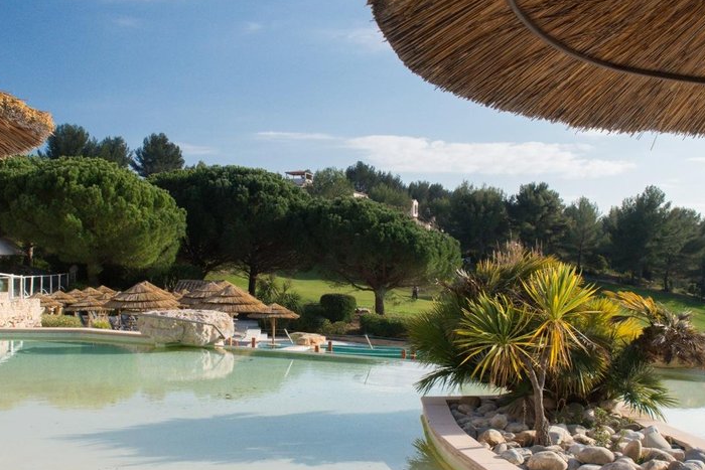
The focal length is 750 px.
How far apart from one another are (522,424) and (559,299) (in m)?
1.33

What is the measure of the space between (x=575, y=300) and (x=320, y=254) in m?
25.5

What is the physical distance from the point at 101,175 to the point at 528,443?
79.8 feet

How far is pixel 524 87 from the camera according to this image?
282cm

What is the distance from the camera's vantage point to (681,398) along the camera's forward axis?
402 inches

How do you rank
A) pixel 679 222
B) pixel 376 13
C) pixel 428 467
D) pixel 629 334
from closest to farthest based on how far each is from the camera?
pixel 376 13
pixel 428 467
pixel 629 334
pixel 679 222

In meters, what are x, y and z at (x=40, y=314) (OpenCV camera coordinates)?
(-8.17, 2.08, 19.21)

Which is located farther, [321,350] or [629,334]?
[321,350]

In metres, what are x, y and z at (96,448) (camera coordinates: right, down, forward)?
(-2.24, 1.87, 6.37)

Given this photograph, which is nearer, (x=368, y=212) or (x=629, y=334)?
(x=629, y=334)

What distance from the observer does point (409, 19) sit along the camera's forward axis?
2.36 meters

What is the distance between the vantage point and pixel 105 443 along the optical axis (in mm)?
6561

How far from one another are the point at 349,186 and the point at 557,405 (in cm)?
4313

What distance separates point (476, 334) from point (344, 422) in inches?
78.2

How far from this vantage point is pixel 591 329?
752 centimetres

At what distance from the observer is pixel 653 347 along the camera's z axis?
7798 mm

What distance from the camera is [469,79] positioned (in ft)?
8.94

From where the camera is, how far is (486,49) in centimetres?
258

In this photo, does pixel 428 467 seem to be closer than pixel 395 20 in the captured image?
No

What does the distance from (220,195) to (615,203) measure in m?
25.5

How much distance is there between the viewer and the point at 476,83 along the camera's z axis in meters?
2.76

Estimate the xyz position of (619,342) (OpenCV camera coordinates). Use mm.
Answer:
(2679, 1092, 7645)

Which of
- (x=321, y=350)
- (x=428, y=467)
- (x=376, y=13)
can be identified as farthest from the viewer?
(x=321, y=350)
